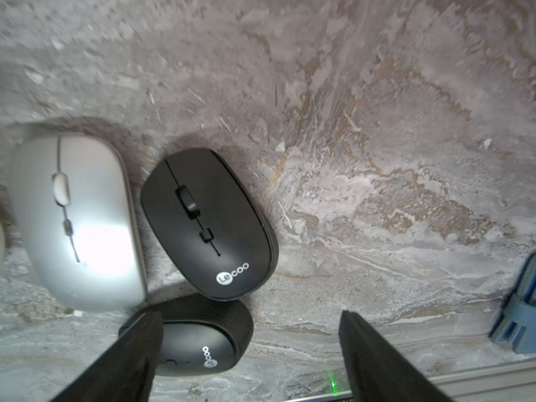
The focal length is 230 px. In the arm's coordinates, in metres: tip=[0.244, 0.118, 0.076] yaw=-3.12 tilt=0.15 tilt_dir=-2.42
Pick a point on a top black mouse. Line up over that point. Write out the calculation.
Top black mouse: at (214, 232)
Where the gripper would land: (246, 261)
Error right in the image ≈ -0.018 m
Error up in the image ≈ 0.018 m
Image right, in the arm's axes = (cos(yaw), sin(yaw)) = (cos(-3.12), sin(-3.12)) = (-1.000, -0.022)
Image up, in the arm's axes = (-sin(yaw), cos(yaw)) = (0.022, -1.000)
Move = error right × image right + error up × image up = -0.018 × (-1.000, -0.022) + 0.018 × (0.022, -1.000) = (0.018, -0.018) m
Goal = tip + move = (0.244, 0.118) + (0.018, -0.018) = (0.262, 0.100) m
Length of the move = √(0.018² + (-0.018)²) = 0.025 m
Lined up before the move (within 0.02 m)? 0.025 ≥ 0.02, so no
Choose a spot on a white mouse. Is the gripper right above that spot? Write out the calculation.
White mouse: at (70, 195)
Where the gripper would land: (246, 261)
Error right in the image ≈ -0.088 m
Error up in the image ≈ 0.039 m
Image right, in the arm's axes = (cos(yaw), sin(yaw)) = (cos(-3.12), sin(-3.12)) = (-1.000, -0.022)
Image up, in the arm's axes = (-sin(yaw), cos(yaw)) = (0.022, -1.000)
Move = error right × image right + error up × image up = -0.088 × (-1.000, -0.022) + 0.039 × (0.022, -1.000) = (0.089, -0.037) m
Goal = tip + move = (0.244, 0.118) + (0.089, -0.037) = (0.333, 0.081) m
Length of the move = √(0.089² + (-0.037)²) = 0.096 m
Lined up (within 0.02 m)? 0.096 ≥ 0.02, so no
